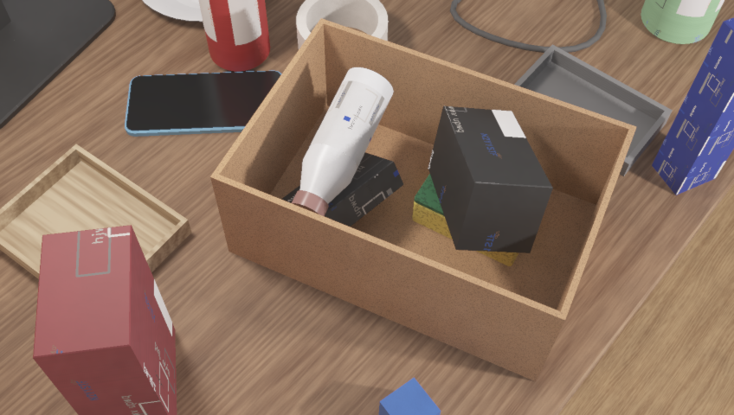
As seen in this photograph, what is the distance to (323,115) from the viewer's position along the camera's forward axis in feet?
2.866

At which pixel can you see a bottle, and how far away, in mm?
(342, 138), 725 mm

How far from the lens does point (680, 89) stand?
0.902 metres

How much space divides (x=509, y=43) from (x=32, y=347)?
0.573m

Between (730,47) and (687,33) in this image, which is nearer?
(730,47)

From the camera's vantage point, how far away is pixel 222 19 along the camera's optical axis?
33.05 inches

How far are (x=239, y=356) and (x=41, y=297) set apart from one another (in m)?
0.208

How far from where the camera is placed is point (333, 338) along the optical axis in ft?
2.428

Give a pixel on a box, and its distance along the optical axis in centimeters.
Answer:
[487, 181], 64.8 centimeters

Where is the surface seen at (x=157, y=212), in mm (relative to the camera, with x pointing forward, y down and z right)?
(803, 5, -198)

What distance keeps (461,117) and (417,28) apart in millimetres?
255

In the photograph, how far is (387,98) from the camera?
75.7 cm

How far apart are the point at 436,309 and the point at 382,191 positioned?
128mm

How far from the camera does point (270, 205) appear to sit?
680 mm

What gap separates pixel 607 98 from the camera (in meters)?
0.890

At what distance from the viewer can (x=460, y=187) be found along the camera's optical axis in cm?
67.7

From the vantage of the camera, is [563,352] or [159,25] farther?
[159,25]

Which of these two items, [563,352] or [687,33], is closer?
[563,352]

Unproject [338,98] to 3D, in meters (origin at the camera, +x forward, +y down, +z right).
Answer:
(0.745, -0.095, -0.025)
